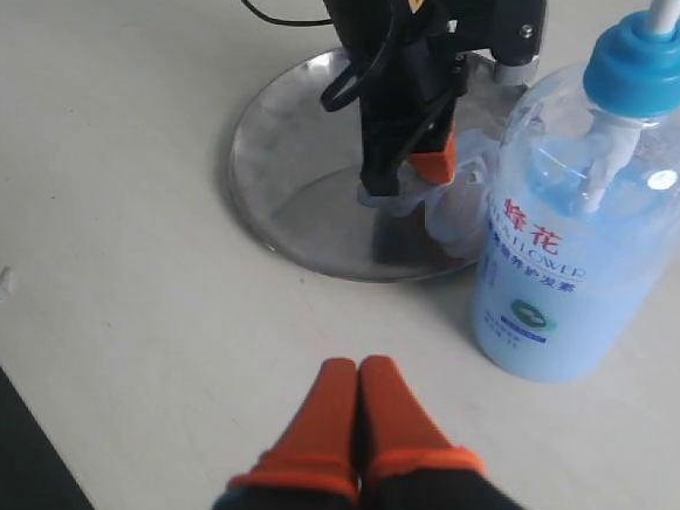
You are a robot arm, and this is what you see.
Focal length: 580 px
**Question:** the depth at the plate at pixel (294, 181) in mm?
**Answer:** roughly 466 mm

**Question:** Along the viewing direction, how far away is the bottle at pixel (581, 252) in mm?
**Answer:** roughly 240 mm

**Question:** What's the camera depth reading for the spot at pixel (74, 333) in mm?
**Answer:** roughly 414 mm

